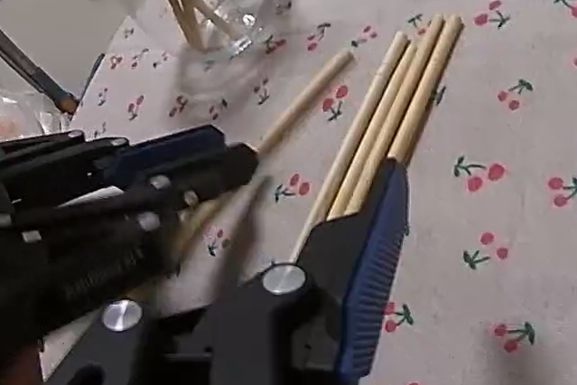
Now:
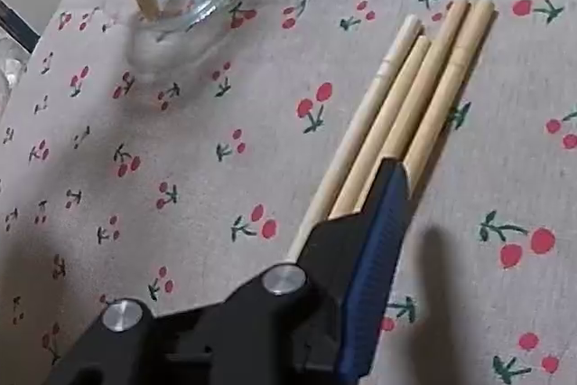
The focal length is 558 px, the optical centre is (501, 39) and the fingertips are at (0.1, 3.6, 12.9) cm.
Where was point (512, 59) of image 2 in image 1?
[475, 59]
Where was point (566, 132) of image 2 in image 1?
[525, 123]
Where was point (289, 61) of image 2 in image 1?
[314, 74]
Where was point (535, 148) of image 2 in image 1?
[503, 139]
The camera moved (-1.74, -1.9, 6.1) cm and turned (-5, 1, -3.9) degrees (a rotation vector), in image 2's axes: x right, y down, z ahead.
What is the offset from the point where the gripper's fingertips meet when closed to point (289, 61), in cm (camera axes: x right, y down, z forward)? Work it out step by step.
In image 1: (314, 74)
Lens distortion: small
Without the rotation = (314, 74) rotated by (5, -1, 3.9) degrees = (303, 12)
Shift in y = 12 - 61 = -49 px
Pixels from centre = 12 - 39 = -27 px
Depth = (focal length * move down - pixels from centre * move ahead) / shift = (558 * (-1.9) - (-27) * 6.1) / (-49) = (-1060.2 - (-164.7)) / (-49) = -895.5 / (-49) = 18.3 cm
Right of the camera: about -7.3 cm
Down from the camera: about 0.8 cm
From the fingertips = (right, down, depth) - fingertips = (-7.3, 0.8, 18.3) - (0.1, 3.6, 12.9) = (-7.4, -2.8, 5.4) cm
Between the fingers? no
